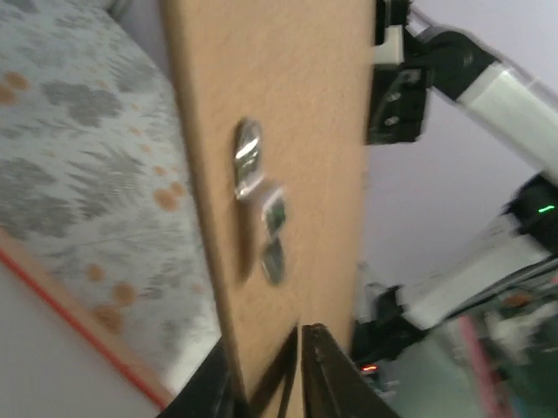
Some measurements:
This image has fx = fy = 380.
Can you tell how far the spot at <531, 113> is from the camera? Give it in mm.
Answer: ~395 mm
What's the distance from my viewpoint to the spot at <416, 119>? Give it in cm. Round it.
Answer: ~35 cm
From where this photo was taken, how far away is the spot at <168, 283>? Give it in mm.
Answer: ~463 mm
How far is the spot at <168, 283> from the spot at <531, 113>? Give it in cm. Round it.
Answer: ~45 cm
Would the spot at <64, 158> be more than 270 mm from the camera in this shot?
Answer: yes
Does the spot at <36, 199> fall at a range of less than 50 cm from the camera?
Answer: yes
